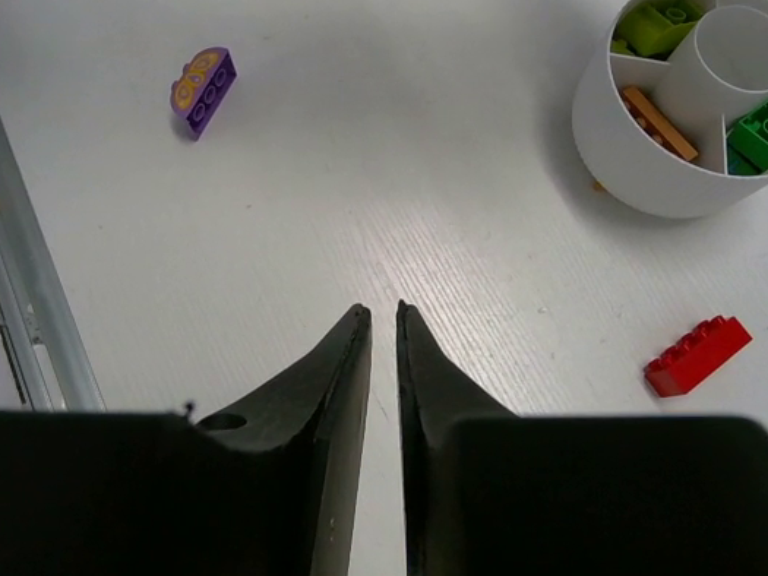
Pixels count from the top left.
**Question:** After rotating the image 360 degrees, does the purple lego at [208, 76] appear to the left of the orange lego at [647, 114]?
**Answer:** Yes.

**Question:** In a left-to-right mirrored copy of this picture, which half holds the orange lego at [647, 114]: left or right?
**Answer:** Left.

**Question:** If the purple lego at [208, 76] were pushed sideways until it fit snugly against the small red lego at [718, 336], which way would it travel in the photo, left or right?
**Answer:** Right.

